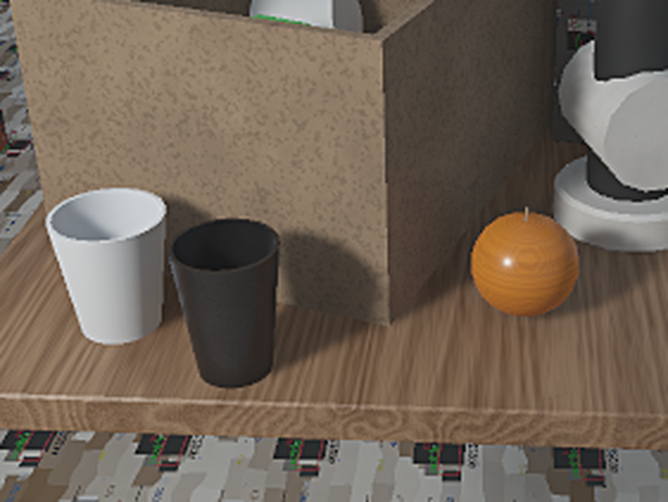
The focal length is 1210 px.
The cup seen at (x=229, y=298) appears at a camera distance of 31.0 inches.
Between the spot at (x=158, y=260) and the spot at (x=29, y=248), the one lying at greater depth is the spot at (x=29, y=248).
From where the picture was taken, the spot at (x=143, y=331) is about 35.0 inches away.
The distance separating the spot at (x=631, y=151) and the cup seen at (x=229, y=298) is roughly 13.4 inches.
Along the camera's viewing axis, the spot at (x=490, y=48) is 38.4 inches out.
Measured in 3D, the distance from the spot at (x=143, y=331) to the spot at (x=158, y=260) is 2.2 inches.
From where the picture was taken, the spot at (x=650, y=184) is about 36.9 inches away.
